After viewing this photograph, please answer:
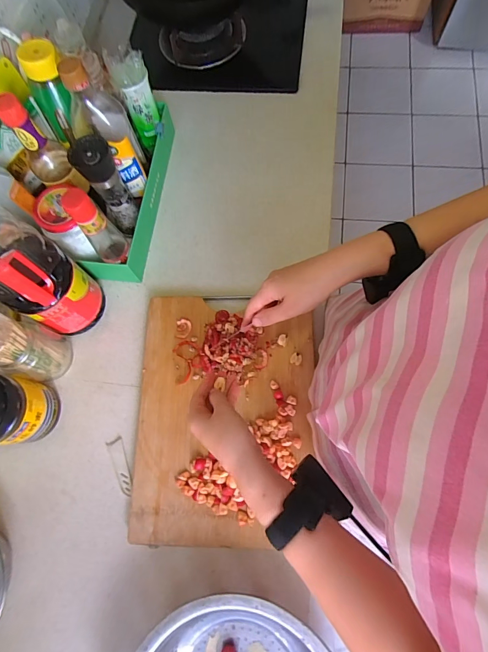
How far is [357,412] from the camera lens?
0.27 metres

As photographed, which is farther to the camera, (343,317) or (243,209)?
(243,209)

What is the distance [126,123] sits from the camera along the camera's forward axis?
0.56m

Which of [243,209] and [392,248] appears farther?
[243,209]

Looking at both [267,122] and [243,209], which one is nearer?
[243,209]

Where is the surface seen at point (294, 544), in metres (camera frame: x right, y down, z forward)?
(0.046, 0.197, 0.312)

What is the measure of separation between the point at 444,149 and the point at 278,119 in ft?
4.12

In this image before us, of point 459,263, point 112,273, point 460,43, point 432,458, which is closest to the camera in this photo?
point 432,458

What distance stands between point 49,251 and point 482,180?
1.77 metres

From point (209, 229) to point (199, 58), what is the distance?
46.3cm

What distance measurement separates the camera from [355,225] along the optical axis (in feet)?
4.93

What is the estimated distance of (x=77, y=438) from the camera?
557 millimetres

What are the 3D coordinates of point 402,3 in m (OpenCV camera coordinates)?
(0.786, -1.592, 1.707)

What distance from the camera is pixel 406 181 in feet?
5.08

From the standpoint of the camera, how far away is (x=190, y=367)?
551 mm

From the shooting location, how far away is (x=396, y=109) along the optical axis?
167.2 cm

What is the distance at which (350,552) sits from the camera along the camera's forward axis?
305 millimetres

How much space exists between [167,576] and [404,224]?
21.72 inches

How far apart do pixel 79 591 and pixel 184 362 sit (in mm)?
358

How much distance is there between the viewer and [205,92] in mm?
757

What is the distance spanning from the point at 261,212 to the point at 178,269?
0.20m

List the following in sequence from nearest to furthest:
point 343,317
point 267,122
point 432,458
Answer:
point 432,458
point 343,317
point 267,122

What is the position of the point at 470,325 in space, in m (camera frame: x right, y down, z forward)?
(0.140, 0.000, 0.214)
